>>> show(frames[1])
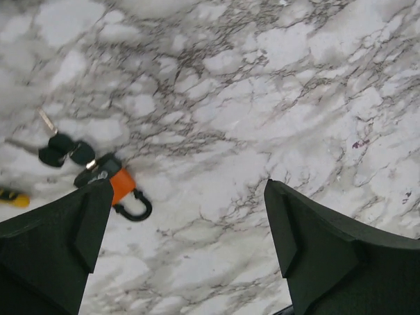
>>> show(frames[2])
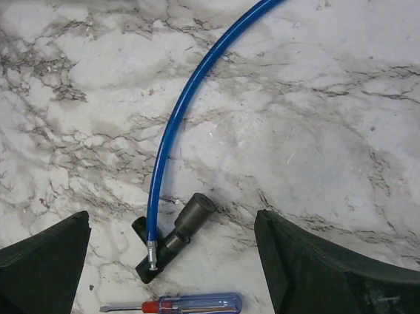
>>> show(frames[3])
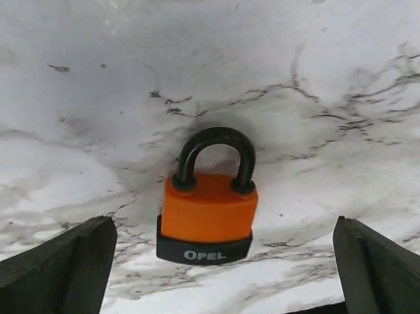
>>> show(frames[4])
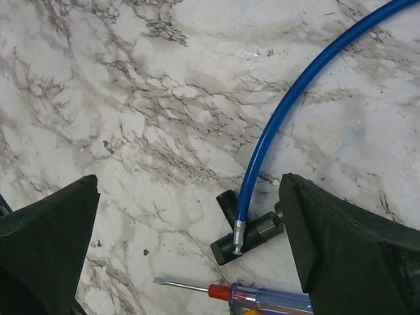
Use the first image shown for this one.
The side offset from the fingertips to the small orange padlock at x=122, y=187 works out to 70 millimeters left.
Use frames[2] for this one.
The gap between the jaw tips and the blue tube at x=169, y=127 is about 191 millimeters.
